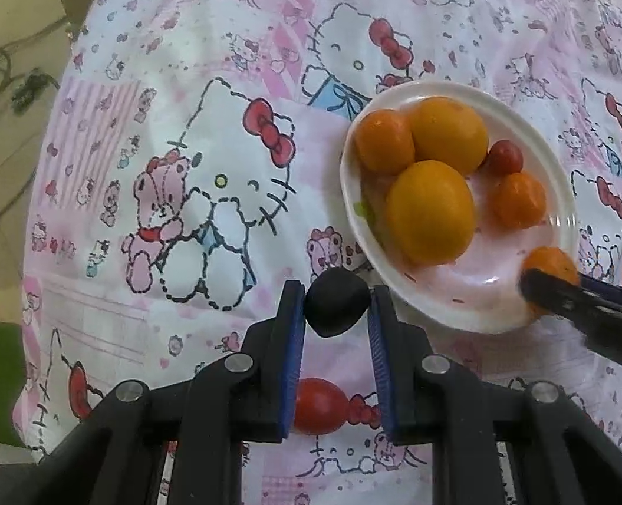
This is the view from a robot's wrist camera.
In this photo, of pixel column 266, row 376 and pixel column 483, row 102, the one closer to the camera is pixel column 266, row 376.
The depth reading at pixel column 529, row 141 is 258 mm.
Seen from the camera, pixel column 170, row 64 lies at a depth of 220 mm.
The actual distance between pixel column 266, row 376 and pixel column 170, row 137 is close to 174 mm.
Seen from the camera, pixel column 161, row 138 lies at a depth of 204 mm.
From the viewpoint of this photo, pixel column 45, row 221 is 217 mm away.
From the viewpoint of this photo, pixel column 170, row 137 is 203 mm away.
